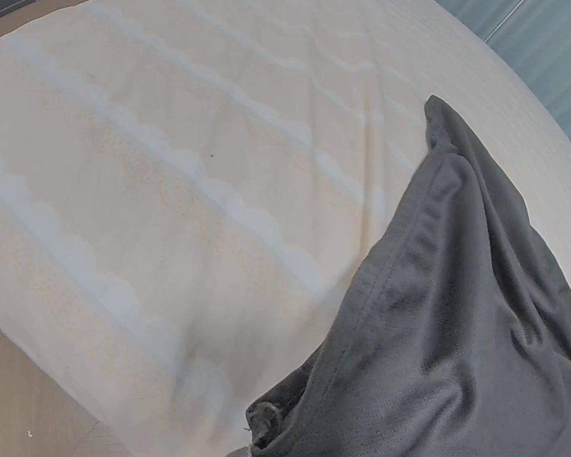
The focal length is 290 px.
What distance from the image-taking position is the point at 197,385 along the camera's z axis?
10.8 cm

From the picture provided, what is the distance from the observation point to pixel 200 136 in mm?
172

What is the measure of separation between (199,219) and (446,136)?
10.22 inches

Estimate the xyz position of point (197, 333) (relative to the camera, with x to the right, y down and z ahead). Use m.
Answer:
(-0.039, 0.046, 0.118)

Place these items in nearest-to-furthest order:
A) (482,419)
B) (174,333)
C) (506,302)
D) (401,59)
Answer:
(174,333) < (482,419) < (506,302) < (401,59)

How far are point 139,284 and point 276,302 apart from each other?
0.07 m

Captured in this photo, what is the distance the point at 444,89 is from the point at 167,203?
405 mm

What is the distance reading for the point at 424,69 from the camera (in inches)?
15.02

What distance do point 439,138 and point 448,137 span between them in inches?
0.61

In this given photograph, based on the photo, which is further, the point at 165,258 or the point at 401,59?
the point at 401,59

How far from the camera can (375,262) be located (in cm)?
15.6

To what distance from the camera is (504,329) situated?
183 millimetres

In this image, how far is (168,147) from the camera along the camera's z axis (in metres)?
0.16

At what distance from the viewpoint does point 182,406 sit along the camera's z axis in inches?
4.04

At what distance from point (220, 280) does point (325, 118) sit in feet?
0.50

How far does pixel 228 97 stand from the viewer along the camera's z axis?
0.651 feet

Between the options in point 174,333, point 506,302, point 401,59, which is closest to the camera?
point 174,333

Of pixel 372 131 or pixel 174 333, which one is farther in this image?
pixel 372 131

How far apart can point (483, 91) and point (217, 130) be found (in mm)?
542

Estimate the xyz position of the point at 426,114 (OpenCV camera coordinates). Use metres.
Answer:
(0.147, -0.125, 0.294)

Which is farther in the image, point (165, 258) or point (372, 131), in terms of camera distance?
point (372, 131)

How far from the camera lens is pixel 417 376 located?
133mm

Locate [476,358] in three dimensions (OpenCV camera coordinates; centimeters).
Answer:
(11.9, 7.1, 14.7)
